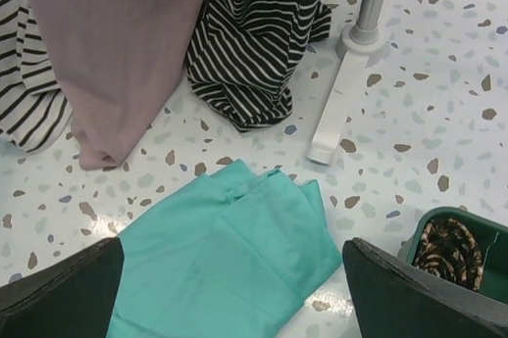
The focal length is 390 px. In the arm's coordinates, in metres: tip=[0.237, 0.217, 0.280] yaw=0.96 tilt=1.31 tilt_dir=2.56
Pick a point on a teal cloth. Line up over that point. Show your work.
Teal cloth: pixel (225, 258)
Going straight down, the gripper lands at: (258, 324)
Error right in the picture ≈ -0.033 m
Error up in the picture ≈ 0.065 m
Picture right, in the arm's axes = (cos(yaw), sin(yaw)) = (cos(0.96), sin(0.96)) = (0.574, 0.819)
Picture up, in the arm's axes = (-sin(yaw), cos(yaw)) = (-0.819, 0.574)
Move = error right · picture right + error up · picture up = -0.033 · (0.574, 0.819) + 0.065 · (-0.819, 0.574) = (-0.072, 0.010) m
Goal = tip + move = (0.237, 0.217) + (-0.072, 0.010) = (0.165, 0.227) m
Distance to move = √((-0.072)² + 0.010²) = 0.073 m
Lined up before the move (within 0.02 m)? 0.073 ≥ 0.02, so no
